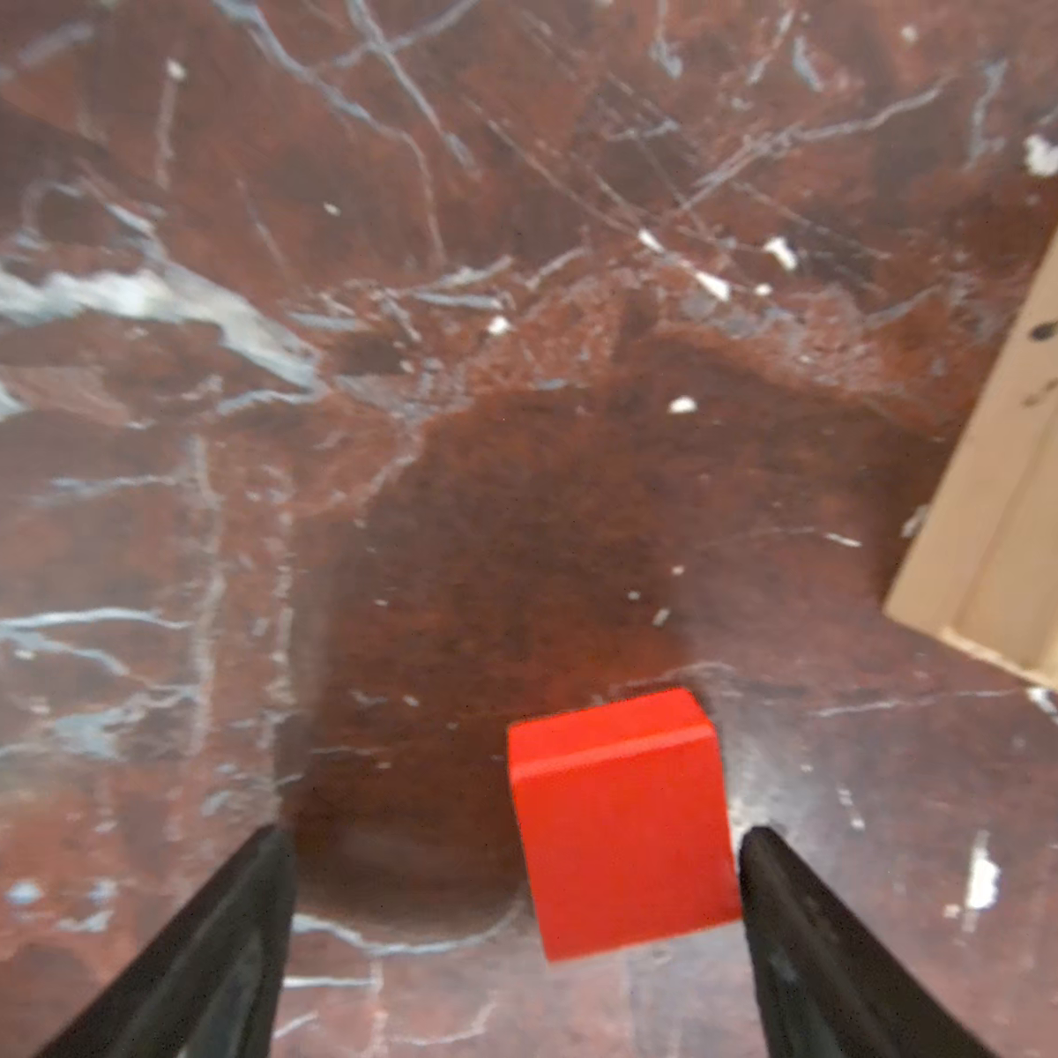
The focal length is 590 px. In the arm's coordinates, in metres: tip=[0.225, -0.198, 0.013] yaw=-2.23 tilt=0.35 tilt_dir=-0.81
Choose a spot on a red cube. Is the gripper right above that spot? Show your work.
Red cube: pixel (615, 773)
Spot straight below the gripper: (516, 870)
Error right in the picture ≈ 0.014 m
Error up in the picture ≈ 0.020 m
Picture right, in the arm's axes = (cos(yaw), sin(yaw)) = (cos(-2.23), sin(-2.23)) = (-0.612, -0.790)
Picture up, in the arm's axes = (-sin(yaw), cos(yaw)) = (0.790, -0.612)
Move = error right × picture right + error up × picture up = 0.014 × (-0.612, -0.790) + 0.020 × (0.790, -0.612) = (0.007, -0.023) m
New position = tip + move = (0.225, -0.198) + (0.007, -0.023) = (0.232, -0.221) m
Distance to move = √(0.007² + (-0.023)²) = 0.024 m
Lined up (within 0.02 m)? 0.024 ≥ 0.02, so no
